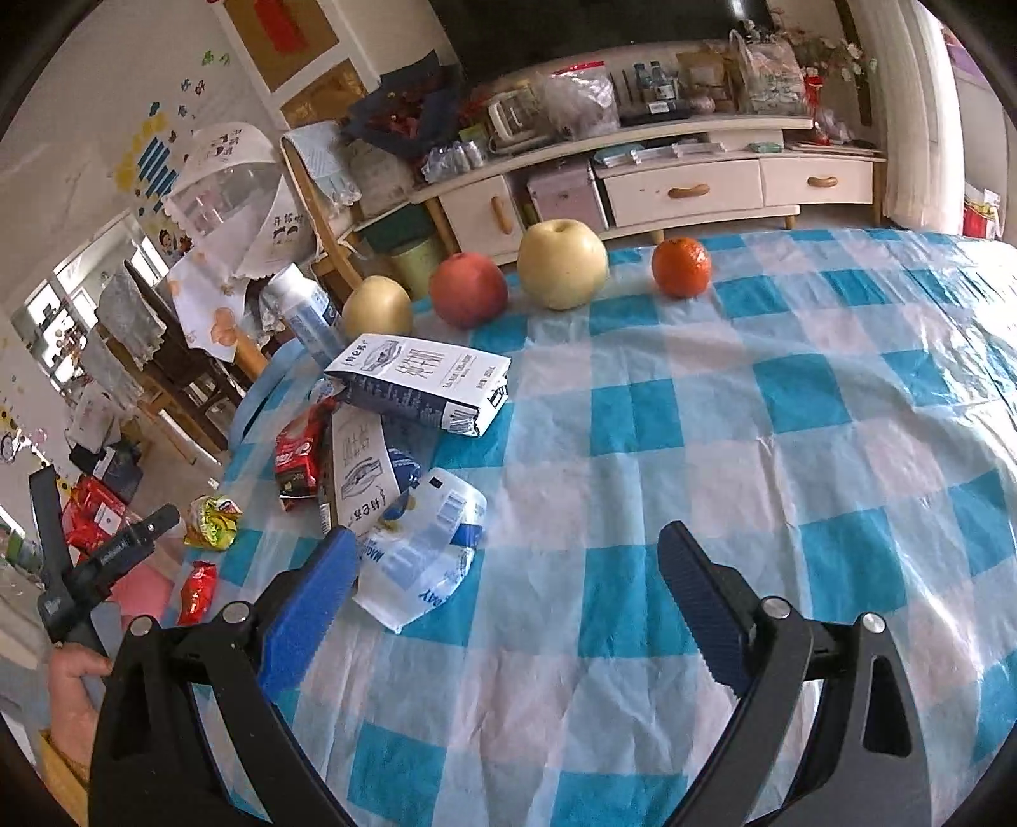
**Question:** Out of the apple and the orange at (682, 267), which is bigger in real life?
(a) the orange
(b) the apple
**Answer:** b

**Question:** In the image, should the red bag at (298, 446) move up or down to reach the orange at (682, 267)?
(a) down
(b) up
**Answer:** b

**Question:** For a robot that picked up the apple, which way would it carry it to reach the orange at (682, 267), left or right in the frame?
(a) right
(b) left
**Answer:** a

